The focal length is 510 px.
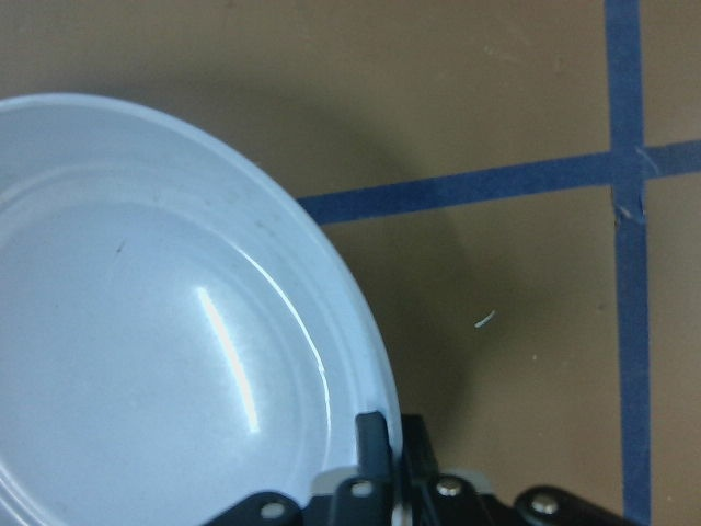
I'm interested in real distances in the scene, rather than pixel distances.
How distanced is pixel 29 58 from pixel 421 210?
0.444ft

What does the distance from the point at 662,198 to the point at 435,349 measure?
0.085 m

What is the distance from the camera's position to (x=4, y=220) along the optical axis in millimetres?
168

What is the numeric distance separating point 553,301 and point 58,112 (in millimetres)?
167

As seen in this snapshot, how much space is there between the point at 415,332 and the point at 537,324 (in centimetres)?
4.0

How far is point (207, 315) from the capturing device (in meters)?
0.171

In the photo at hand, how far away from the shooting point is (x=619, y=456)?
0.585 feet

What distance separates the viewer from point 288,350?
0.170m

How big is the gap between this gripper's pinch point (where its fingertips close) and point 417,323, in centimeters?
4.0

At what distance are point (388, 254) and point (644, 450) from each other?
11.4 centimetres

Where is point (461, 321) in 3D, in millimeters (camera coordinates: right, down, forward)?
(37, 20, 171)

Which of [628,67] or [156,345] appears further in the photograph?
[156,345]

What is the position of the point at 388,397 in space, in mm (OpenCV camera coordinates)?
(10, 39, 149)

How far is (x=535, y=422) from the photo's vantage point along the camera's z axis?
178 millimetres

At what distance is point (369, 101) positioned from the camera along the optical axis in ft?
0.518

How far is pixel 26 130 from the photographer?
15.7cm

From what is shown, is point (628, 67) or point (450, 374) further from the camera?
point (450, 374)

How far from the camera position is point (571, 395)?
0.175m

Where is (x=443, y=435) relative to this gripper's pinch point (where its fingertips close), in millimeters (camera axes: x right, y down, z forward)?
(20, 4, 21)

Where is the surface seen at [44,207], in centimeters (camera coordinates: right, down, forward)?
(-10.1, -1.8, 16.6)

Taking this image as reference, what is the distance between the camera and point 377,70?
156 millimetres

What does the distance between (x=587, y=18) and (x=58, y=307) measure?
0.630 ft

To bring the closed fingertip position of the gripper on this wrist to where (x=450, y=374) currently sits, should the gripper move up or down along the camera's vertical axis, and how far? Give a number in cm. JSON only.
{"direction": "up", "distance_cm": 1.9}

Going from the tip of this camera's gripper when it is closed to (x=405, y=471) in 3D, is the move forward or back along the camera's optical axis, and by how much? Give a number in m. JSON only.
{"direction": "back", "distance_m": 0.026}
